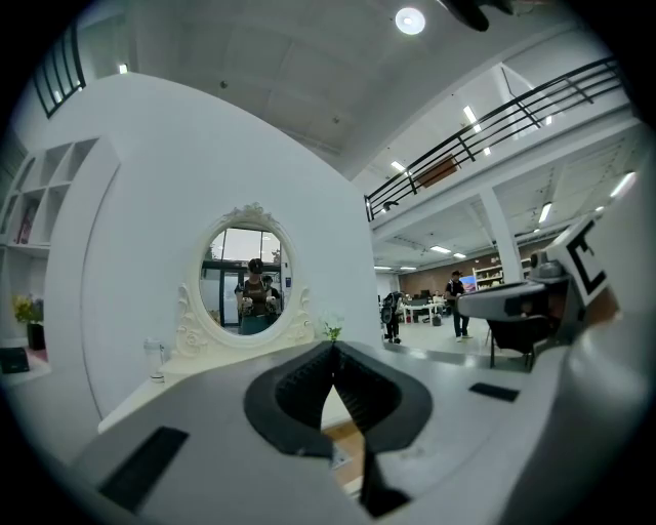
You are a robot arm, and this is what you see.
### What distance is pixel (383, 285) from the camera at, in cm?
Maybe 536 centimetres.

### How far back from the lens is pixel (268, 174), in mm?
Depth: 874 millimetres.

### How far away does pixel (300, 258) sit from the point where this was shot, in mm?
865 millimetres.

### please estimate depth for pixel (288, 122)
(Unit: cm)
Approximately 348 centimetres.

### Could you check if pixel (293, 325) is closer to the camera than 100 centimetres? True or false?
True.

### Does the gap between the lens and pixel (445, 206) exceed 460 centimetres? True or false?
False.

